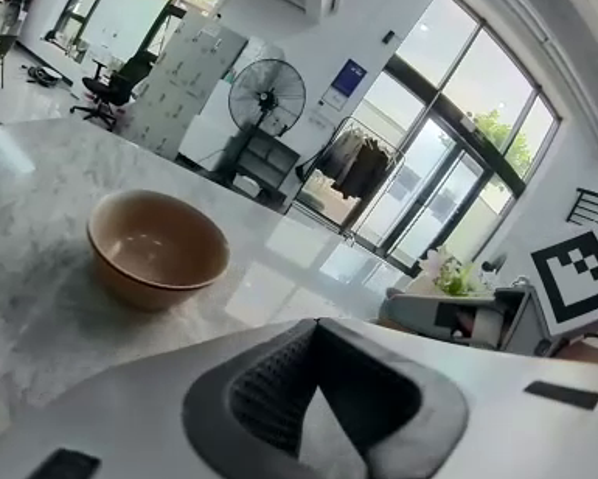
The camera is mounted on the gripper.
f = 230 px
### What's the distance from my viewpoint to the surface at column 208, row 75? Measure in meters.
around 2.26 m

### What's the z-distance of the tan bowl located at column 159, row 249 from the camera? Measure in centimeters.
around 22 cm

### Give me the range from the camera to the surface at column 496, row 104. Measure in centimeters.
around 286 cm

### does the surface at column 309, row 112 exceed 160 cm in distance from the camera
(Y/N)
Y

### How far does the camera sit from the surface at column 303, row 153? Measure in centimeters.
around 303 cm

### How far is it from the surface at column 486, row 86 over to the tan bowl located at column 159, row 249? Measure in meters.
around 4.86 m

